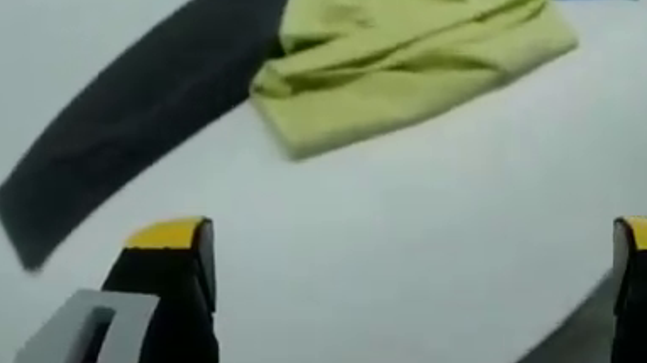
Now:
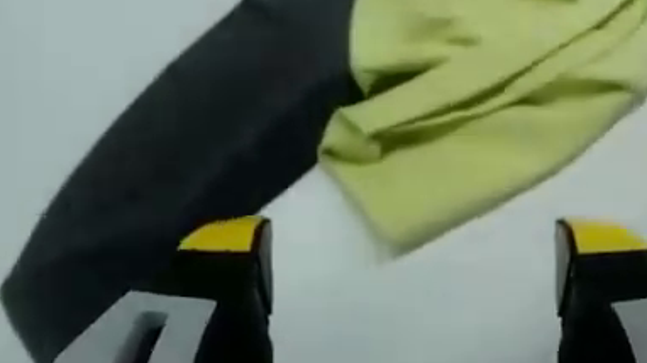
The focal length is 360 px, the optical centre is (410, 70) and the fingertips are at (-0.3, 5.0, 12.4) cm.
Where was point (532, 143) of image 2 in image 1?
[401, 97]
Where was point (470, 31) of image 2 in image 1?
[371, 16]
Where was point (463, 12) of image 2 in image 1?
[369, 2]
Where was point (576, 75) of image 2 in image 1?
[446, 53]
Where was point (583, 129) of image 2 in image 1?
[446, 93]
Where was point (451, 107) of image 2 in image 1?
[342, 65]
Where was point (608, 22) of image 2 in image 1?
[489, 17]
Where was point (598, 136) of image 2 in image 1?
[462, 101]
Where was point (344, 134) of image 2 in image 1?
[268, 77]
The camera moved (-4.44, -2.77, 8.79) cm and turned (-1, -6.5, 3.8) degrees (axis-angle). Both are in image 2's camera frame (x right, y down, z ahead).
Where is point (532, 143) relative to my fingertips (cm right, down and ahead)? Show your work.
In image 1: (401, 97)
Lens distortion: too large to triangulate
Depth ~ 20.7 cm
Right of the camera ~ 7.4 cm
Down from the camera ~ 4.4 cm
From the fingertips = (right, down, depth) - fingertips = (7.4, 4.4, 20.7) - (-0.3, 5.0, 12.4) = (7.7, -0.6, 8.3) cm
Would the fingertips close on that exact spot? no
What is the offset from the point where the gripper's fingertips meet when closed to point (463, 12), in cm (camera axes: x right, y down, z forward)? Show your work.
In image 1: (369, 2)
Lens distortion: small
With the camera's turn undone = (369, 2) rotated by (1, 6.5, -3.8) degrees = (405, -3)
Disparity in x = 405 - 463 = -58 px
Pixels from centre = 405 - 410 = -5 px
Depth = (focal length * move right - pixels from centre * move ahead) / disparity = (360 * (-4.44) - (-5) * 8.79) / (-58) = (-1598.4 - (-43.95)) / (-58) = -1554.45 / (-58) = 26.8 cm
Right of the camera = (x - centre x) * depth / focal length = (463 - 410) * 26.8 / 360 = 3.9 cm
Down from the camera = (y - centre y) * depth / focal length = (12 - 70) * 26.8 / 360 = -4.3 cm
From the fingertips = (right, down, depth) - fingertips = (3.9, -4.3, 26.8) - (-0.3, 5.0, 12.4) = (4.2, -9.3, 14.4) cm
Would the fingertips close on that exact spot? no
